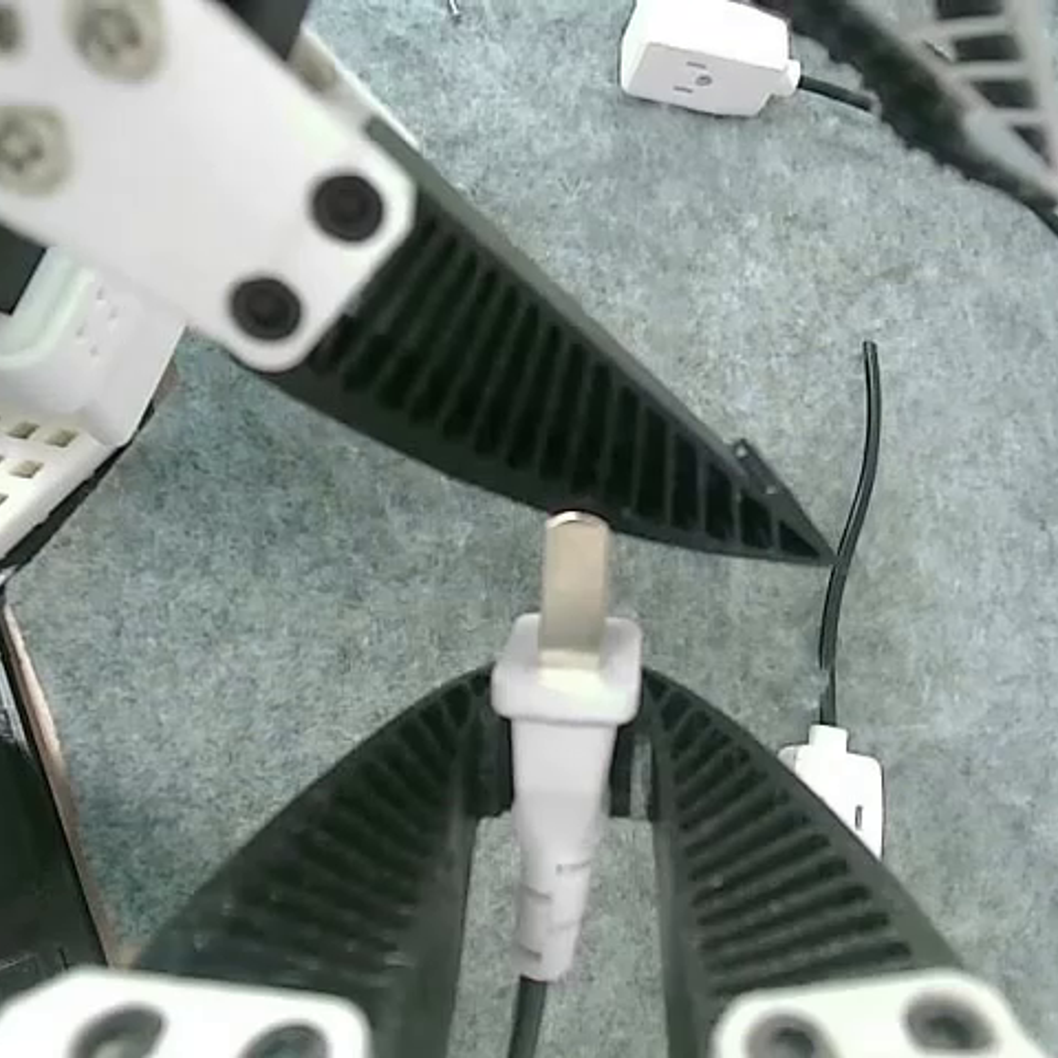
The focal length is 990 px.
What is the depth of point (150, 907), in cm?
25.3
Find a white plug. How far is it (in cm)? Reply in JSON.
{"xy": [713, 56], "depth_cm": 31.1}
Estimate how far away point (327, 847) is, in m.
0.092
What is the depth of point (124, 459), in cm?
26.8
